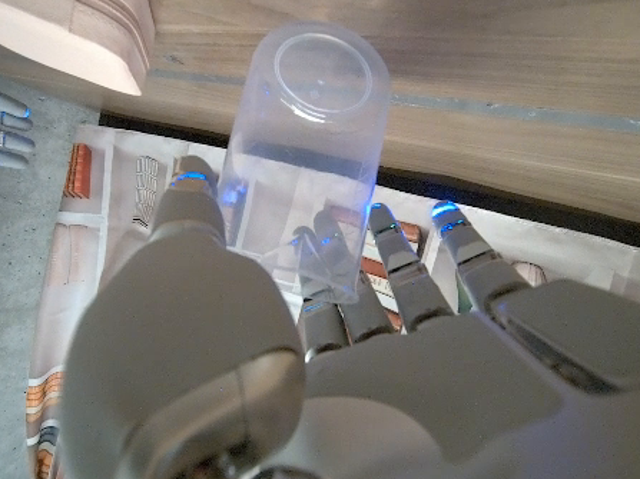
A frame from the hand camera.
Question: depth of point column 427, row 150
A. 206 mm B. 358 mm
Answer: B

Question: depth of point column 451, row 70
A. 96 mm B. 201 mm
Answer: B

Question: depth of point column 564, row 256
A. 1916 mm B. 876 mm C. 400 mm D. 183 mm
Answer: C

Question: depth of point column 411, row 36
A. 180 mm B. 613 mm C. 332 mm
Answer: A

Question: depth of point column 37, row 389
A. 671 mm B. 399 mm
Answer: A

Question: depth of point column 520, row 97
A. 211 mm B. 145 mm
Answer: A

